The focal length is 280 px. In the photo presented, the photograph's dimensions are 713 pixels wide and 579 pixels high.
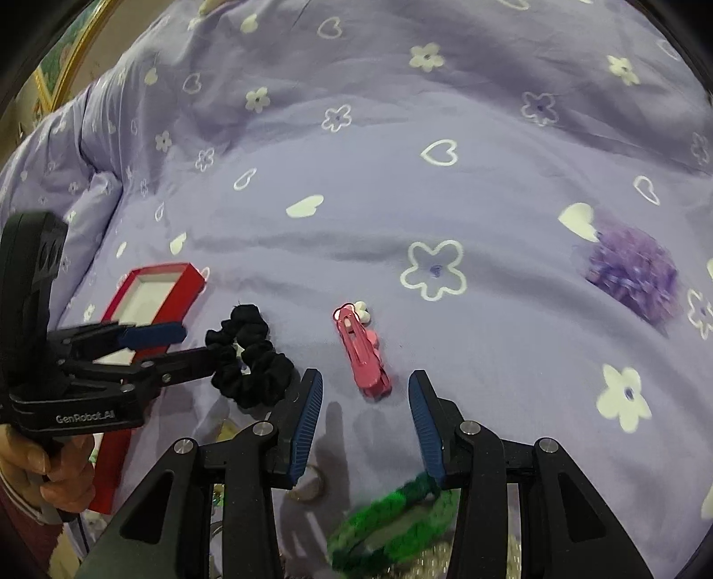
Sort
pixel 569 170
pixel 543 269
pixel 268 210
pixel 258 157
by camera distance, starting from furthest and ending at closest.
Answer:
pixel 258 157 > pixel 268 210 > pixel 569 170 > pixel 543 269

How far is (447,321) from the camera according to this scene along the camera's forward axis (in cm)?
15.0

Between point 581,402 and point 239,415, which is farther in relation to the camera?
point 239,415

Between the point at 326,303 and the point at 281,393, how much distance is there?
0.220 ft

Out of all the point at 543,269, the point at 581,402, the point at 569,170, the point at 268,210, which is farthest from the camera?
the point at 268,210

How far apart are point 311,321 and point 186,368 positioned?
0.279 ft

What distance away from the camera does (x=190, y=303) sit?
9.21 inches

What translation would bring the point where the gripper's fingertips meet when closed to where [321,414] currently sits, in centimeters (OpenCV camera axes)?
(-2.4, 2.4, 1.3)

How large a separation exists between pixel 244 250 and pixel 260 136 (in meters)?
0.213

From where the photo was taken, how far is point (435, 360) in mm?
140

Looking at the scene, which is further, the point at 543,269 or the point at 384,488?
the point at 543,269

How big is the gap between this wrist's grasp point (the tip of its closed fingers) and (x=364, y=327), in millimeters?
41

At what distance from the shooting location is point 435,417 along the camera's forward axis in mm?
84

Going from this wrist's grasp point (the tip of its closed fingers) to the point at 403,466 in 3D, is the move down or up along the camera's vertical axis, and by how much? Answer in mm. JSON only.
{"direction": "down", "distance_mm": 42}

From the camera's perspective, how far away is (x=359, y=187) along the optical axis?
23.3cm

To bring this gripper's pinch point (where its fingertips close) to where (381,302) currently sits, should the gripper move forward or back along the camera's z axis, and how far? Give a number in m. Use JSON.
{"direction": "forward", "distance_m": 0.040}

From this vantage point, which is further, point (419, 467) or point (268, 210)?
point (268, 210)

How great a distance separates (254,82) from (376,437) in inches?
17.96

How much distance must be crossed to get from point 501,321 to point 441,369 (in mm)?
44

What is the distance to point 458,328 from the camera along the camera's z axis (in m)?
0.146

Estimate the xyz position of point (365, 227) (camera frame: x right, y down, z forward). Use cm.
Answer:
(0.3, -5.9, 20.4)

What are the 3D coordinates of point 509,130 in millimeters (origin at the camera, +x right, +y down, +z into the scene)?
(151, -180, 209)

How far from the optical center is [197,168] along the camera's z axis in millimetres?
361

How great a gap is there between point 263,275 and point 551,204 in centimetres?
24.8

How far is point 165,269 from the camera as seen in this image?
26.7cm

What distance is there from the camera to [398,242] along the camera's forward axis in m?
0.184

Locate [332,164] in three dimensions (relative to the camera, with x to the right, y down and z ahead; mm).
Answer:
(-32, -149, 262)
